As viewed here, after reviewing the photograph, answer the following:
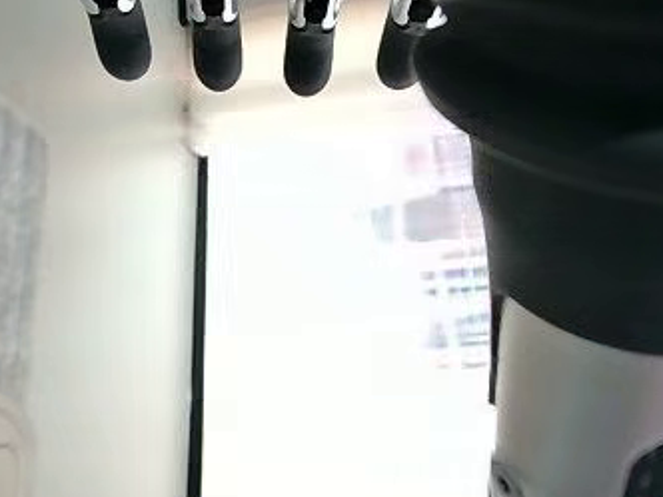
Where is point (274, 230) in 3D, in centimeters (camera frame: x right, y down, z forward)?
(-20.8, -6.8, 221.7)

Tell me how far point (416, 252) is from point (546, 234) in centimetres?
210.4

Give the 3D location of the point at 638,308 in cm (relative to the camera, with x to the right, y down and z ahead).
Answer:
(3.0, 0.6, 6.6)

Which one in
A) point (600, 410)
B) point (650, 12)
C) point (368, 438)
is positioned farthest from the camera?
point (368, 438)

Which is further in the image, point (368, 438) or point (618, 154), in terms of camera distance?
point (368, 438)

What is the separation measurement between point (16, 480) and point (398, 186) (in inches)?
60.94

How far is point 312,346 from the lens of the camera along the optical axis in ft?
6.744

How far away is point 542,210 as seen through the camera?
0.219 ft

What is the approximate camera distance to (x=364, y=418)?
6.428ft

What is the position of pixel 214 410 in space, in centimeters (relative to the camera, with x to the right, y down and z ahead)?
(-38.0, 51.7, 200.3)

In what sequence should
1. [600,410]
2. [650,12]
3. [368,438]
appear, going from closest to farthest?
[650,12], [600,410], [368,438]

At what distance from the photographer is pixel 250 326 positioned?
209.7cm

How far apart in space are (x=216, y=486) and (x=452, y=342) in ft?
2.788

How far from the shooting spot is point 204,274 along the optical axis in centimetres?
216.6

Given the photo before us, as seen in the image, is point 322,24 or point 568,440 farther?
point 322,24

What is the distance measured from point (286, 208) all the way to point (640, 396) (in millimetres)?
2191

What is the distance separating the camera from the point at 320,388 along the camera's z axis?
2001mm

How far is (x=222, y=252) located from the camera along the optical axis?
2200 mm

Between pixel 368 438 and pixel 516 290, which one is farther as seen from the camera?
pixel 368 438

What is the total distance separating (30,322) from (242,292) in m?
1.020

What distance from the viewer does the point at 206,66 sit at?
176mm

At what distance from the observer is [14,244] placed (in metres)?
1.127

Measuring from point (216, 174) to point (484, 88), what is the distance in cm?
230.8
